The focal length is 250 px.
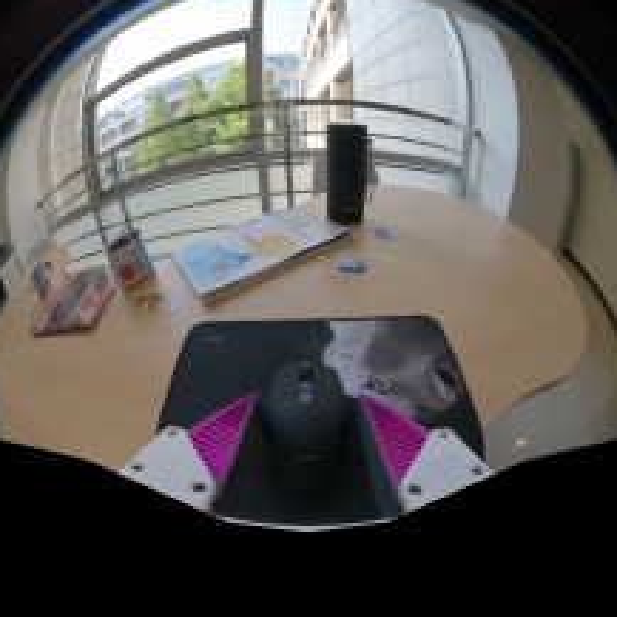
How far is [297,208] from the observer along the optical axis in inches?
21.44

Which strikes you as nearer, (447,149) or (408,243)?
(408,243)

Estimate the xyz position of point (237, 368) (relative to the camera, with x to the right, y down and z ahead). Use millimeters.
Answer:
(-72, 60, 239)

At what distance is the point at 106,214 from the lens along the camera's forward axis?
146.0 centimetres

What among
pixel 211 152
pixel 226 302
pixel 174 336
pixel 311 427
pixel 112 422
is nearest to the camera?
pixel 311 427

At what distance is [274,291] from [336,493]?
0.838 ft

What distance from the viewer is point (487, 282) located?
34.2cm

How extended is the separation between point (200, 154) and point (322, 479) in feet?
6.018

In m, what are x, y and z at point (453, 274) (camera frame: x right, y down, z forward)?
(0.239, -0.056, 0.358)

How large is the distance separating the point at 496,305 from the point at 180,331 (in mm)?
446

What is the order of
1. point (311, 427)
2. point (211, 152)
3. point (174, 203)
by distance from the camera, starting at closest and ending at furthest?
point (311, 427) < point (211, 152) < point (174, 203)

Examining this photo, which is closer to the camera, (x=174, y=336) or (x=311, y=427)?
(x=311, y=427)

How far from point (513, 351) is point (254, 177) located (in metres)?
1.675

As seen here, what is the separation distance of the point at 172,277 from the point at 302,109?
1441mm

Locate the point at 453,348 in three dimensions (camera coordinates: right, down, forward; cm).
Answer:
(16.7, 4.6, 24.9)

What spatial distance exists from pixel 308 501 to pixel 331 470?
3.6 centimetres

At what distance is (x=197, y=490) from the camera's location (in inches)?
2.46

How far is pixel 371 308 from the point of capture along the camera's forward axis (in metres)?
0.302

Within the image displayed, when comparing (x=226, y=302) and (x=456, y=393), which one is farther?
(x=226, y=302)

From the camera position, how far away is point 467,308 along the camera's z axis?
0.974ft

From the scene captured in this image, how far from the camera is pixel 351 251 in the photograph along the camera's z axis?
407 millimetres

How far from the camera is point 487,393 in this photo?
19.9 centimetres

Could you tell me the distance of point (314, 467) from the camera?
0.141 meters
